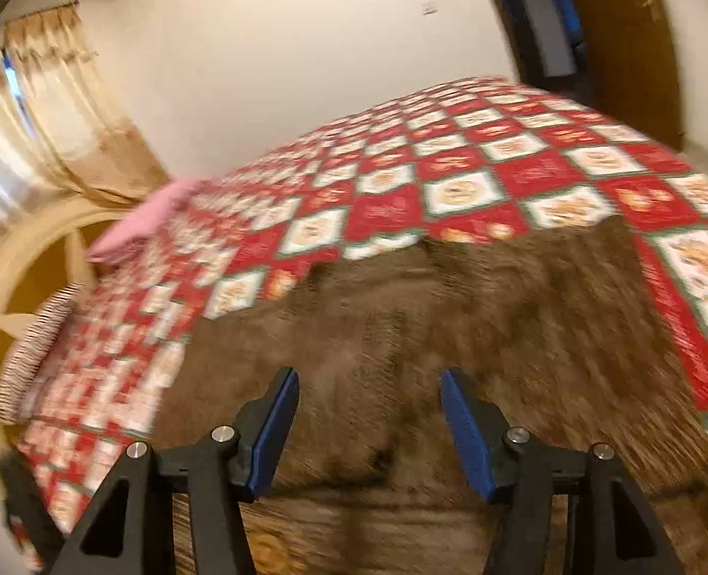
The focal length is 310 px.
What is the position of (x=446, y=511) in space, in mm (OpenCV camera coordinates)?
(43, 106, 114)

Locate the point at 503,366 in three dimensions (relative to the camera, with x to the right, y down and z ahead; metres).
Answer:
(0.083, 0.044, 0.157)

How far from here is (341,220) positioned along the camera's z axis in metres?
0.38

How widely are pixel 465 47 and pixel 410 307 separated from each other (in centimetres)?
201.3

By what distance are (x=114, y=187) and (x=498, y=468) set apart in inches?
75.99

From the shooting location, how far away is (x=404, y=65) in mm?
1526

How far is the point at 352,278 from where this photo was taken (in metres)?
0.28

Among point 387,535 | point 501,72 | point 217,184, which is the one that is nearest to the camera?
point 387,535

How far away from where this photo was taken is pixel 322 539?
12.5cm

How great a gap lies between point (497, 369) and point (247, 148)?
2.07 metres

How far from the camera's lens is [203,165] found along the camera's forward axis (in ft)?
6.01

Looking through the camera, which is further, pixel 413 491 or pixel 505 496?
pixel 413 491

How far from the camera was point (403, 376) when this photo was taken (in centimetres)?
18.6

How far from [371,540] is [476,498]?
0.06m

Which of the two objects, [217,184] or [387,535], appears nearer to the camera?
[387,535]

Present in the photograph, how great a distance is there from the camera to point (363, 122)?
848 mm

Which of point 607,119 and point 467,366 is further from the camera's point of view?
point 607,119

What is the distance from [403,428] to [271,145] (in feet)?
6.63

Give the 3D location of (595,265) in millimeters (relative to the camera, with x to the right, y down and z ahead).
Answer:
(160, -16, 161)

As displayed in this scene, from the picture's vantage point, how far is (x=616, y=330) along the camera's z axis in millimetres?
128

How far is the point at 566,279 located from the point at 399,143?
447mm

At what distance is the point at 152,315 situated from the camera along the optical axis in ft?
1.58

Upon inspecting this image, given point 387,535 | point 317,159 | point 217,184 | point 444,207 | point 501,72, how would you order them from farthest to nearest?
point 501,72, point 217,184, point 317,159, point 444,207, point 387,535
